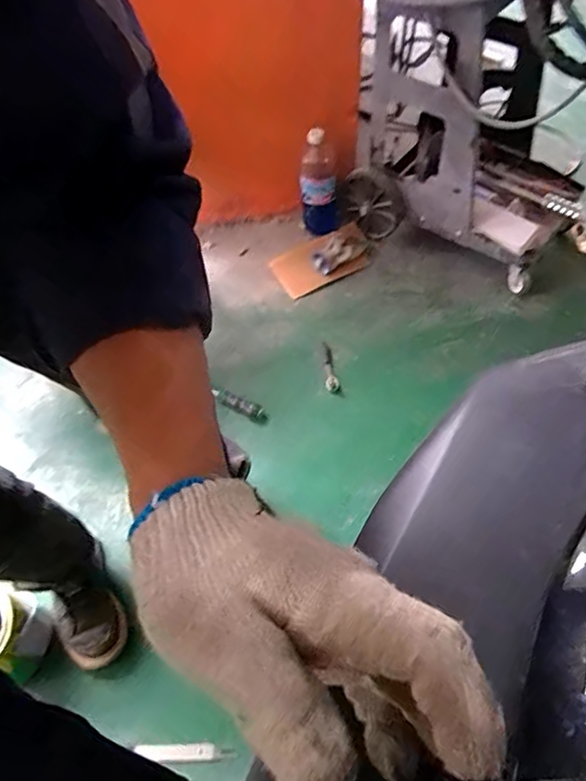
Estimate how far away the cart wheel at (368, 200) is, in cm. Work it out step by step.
Opposite edges: (342, 182), (401, 223)
Actual span across the view: about 20.6 cm
Apparent span = sqrt((401 - 342)^2 + (223 - 182)^2) = 72 px
Focal length: about 500 px
Distance from the camera = focal length * actual span / apparent span = 500 * 20.6 / 72 = 143.1 cm
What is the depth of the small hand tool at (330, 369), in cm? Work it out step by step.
Opposite edges: (322, 342), (337, 395)
Actual span across the view: about 13.9 cm
Apparent span = sqrt((337 - 322)^2 + (395 - 342)^2) = 55 px
Distance from the camera = focal length * actual span / apparent span = 500 * 13.9 / 55 = 126.4 cm
